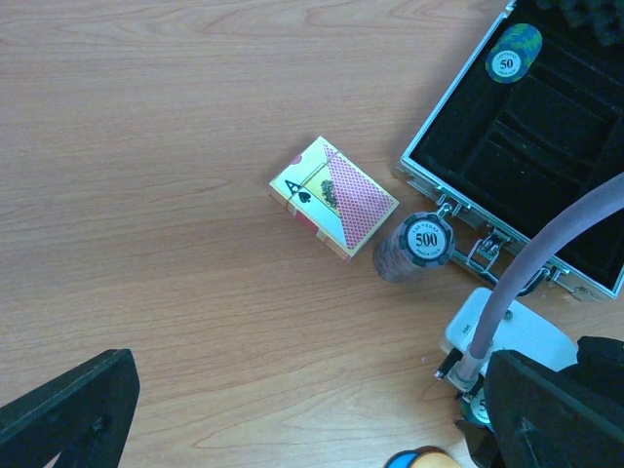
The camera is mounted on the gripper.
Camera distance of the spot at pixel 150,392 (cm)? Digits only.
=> 28.0
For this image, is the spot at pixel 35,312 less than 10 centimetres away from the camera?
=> No
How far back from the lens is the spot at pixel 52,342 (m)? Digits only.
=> 0.283
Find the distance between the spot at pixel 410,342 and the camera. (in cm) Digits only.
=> 30.8
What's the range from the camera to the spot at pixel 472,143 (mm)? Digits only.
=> 346
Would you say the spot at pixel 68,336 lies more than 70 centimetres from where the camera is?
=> No
